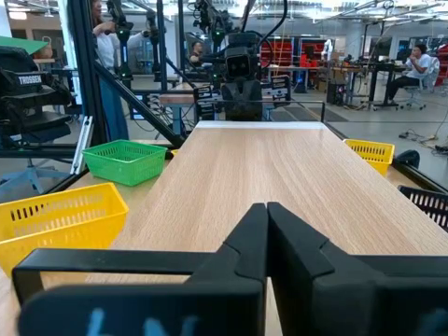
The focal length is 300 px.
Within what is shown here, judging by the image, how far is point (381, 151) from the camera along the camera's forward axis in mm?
685

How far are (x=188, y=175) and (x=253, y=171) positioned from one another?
0.059m

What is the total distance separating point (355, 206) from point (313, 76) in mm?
5805

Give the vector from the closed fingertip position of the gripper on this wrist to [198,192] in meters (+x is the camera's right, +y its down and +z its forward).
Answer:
(-0.036, 0.001, 0.122)

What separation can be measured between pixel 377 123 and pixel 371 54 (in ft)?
3.753

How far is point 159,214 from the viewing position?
0.200 metres

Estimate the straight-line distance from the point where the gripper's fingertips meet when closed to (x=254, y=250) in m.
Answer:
0.041

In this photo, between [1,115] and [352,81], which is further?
[352,81]

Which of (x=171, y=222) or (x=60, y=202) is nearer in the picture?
(x=171, y=222)

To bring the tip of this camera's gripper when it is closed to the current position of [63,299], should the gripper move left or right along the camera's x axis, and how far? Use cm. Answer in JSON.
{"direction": "left", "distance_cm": 3.5}

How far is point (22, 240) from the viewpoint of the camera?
0.348m

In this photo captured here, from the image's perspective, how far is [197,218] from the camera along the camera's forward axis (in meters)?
0.193

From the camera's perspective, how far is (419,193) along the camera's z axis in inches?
17.90

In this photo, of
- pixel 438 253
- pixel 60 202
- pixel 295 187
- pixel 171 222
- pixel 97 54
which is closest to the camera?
pixel 438 253

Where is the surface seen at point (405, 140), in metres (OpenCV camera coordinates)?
(2.434, -0.370, 3.880)

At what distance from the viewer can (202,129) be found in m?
0.435

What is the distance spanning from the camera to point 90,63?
2.324 feet

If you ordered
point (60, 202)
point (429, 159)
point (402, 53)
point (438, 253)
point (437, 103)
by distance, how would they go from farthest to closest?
point (437, 103) > point (402, 53) > point (429, 159) > point (60, 202) > point (438, 253)

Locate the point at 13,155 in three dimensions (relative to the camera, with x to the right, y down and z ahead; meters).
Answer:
(-0.546, -0.033, 0.814)

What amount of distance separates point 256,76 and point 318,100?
5358mm

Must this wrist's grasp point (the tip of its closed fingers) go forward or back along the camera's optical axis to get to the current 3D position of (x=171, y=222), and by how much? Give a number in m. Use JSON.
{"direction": "forward", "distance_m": 0.080}

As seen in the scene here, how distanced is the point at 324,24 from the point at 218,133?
17.002ft

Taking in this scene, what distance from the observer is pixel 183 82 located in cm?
265.7

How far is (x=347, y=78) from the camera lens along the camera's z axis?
5405 millimetres

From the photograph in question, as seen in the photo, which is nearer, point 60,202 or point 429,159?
point 60,202

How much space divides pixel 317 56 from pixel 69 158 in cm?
509.2

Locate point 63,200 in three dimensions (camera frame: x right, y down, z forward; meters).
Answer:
(-0.236, 0.047, 0.458)
